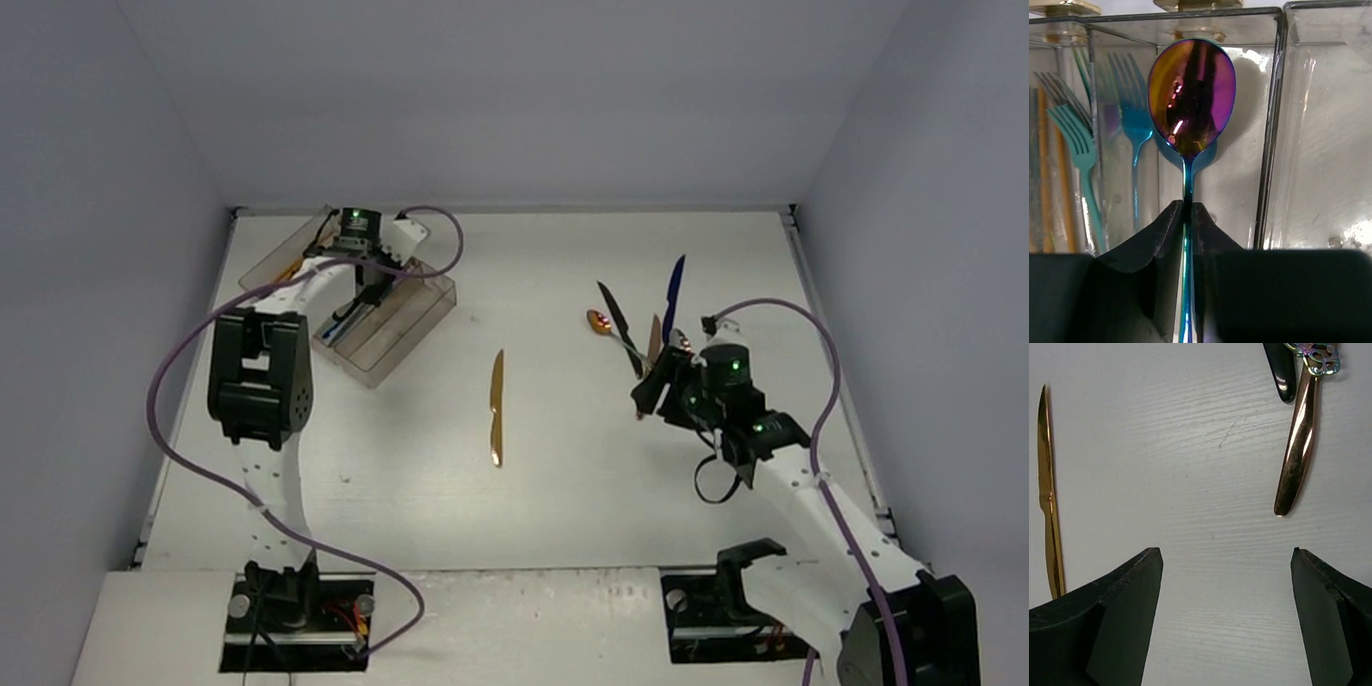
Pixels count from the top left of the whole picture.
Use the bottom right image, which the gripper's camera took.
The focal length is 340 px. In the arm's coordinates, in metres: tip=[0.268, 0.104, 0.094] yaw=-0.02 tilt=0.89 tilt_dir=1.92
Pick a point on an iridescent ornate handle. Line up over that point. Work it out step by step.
Iridescent ornate handle: at (1307, 346)
Going straight down, the gripper lands at: (1282, 533)
Error right in the picture ≈ 0.019 m
Error up in the picture ≈ 0.119 m
Picture right, in the arm's axes = (cos(yaw), sin(yaw)) = (cos(-0.02), sin(-0.02)) = (1.000, -0.020)
Picture up, in the arm's axes = (-sin(yaw), cos(yaw)) = (0.020, 1.000)
Move = error right × picture right + error up × picture up = 0.019 × (1.000, -0.020) + 0.119 × (0.020, 1.000) = (0.021, 0.119) m
Goal = tip + move = (0.268, 0.104) + (0.021, 0.119) = (0.289, 0.223) m
Length of the move = √(0.021² + 0.119²) = 0.121 m
Lined up to begin with (within 0.02 m)? 0.121 ≥ 0.02, so no
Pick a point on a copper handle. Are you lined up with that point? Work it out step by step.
Copper handle: at (1300, 432)
Going straight down, the gripper lands at: (1282, 533)
Error right in the picture ≈ 0.013 m
Error up in the picture ≈ 0.067 m
Picture right, in the arm's axes = (cos(yaw), sin(yaw)) = (cos(-0.02), sin(-0.02)) = (1.000, -0.020)
Picture up, in the arm's axes = (-sin(yaw), cos(yaw)) = (0.020, 1.000)
Move = error right × picture right + error up × picture up = 0.013 × (1.000, -0.020) + 0.067 × (0.020, 1.000) = (0.014, 0.067) m
Goal = tip + move = (0.268, 0.104) + (0.014, 0.067) = (0.282, 0.171) m
Length of the move = √(0.014² + 0.067²) = 0.068 m
Lined up (within 0.02 m)? 0.068 ≥ 0.02, so no
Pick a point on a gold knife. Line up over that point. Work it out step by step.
Gold knife: at (1049, 502)
Going straight down, the gripper lands at: (1282, 533)
Error right in the picture ≈ -0.231 m
Error up in the picture ≈ 0.020 m
Picture right, in the arm's axes = (cos(yaw), sin(yaw)) = (cos(-0.02), sin(-0.02)) = (1.000, -0.020)
Picture up, in the arm's axes = (-sin(yaw), cos(yaw)) = (0.020, 1.000)
Move = error right × picture right + error up × picture up = -0.231 × (1.000, -0.020) + 0.020 × (0.020, 1.000) = (-0.231, 0.025) m
Goal = tip + move = (0.268, 0.104) + (-0.231, 0.025) = (0.037, 0.129) m
Length of the move = √((-0.231)² + 0.025²) = 0.232 m
Lined up to begin with (within 0.02 m)? 0.232 ≥ 0.02, so no
